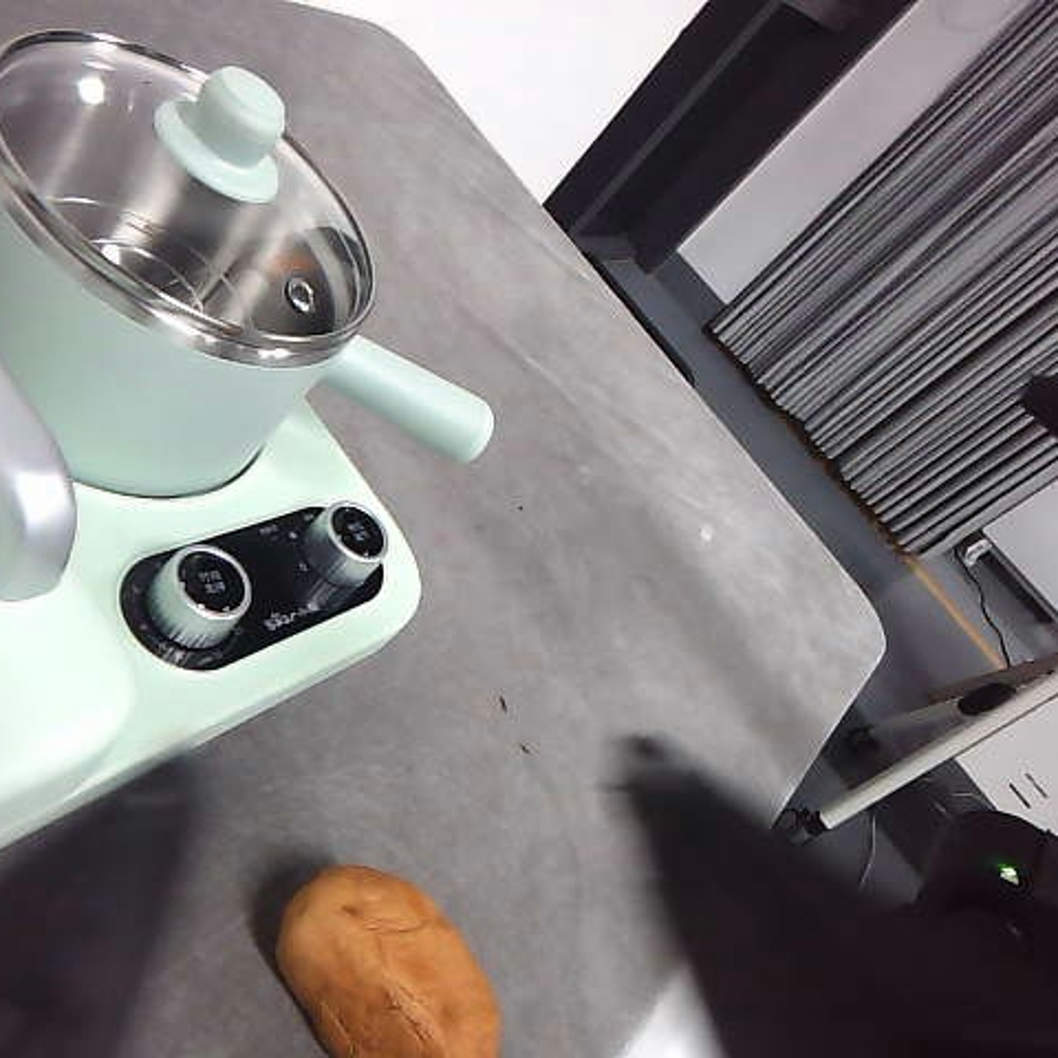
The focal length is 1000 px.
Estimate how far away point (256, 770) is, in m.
0.421
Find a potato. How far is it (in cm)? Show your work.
Location: (389, 962)
Edge pixels: (276, 961), (477, 961)
Size in pixels = 477 − 276 = 201 px
True size ≈ 7.5 cm
Depth = focal length × true size ÷ size in pixels = 1000 × 7.5 ÷ 201 = 37.3 cm
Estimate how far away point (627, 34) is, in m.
1.312
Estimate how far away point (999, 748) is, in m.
1.777
